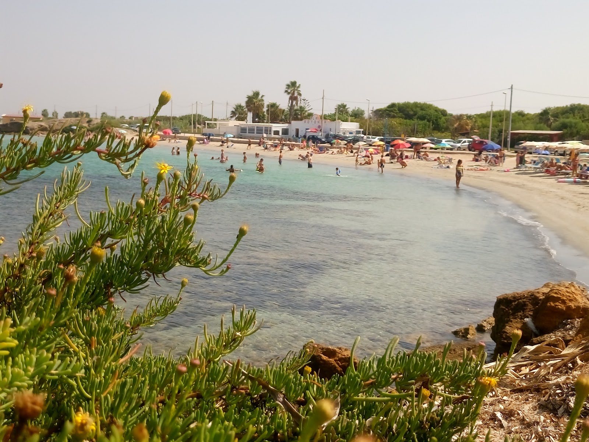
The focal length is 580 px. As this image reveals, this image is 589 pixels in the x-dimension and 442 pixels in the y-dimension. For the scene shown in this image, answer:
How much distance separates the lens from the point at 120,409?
126 cm

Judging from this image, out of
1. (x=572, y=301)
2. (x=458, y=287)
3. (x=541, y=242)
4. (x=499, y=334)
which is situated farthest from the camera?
(x=541, y=242)

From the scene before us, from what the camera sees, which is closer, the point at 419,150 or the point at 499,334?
the point at 499,334

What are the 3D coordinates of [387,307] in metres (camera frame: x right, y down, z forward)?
(1.56, 1.44, 9.66)

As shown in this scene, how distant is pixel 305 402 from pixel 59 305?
2.74ft

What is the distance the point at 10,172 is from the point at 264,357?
18.6 feet

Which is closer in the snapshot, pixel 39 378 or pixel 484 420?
pixel 39 378

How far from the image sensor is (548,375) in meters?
3.11

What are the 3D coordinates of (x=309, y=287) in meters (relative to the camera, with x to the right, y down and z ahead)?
(0.29, 1.26, 10.97)

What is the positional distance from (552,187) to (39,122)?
96.0 ft

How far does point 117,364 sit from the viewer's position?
4.80 feet

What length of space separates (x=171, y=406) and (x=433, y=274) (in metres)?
11.7

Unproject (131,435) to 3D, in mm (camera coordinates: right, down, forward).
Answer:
(-330, 434, 1165)

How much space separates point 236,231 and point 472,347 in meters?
10.9

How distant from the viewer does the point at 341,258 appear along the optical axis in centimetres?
1380

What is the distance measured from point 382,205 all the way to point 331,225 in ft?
20.1

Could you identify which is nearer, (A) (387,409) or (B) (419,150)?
(A) (387,409)

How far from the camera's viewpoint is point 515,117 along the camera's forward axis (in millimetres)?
76625

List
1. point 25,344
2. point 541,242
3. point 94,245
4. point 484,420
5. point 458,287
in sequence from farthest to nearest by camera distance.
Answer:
point 541,242 → point 458,287 → point 484,420 → point 94,245 → point 25,344

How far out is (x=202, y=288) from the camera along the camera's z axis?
34.1 ft

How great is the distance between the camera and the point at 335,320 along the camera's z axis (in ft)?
29.1

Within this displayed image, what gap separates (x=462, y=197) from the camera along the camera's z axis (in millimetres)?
28359

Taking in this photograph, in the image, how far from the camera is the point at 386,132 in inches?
3061
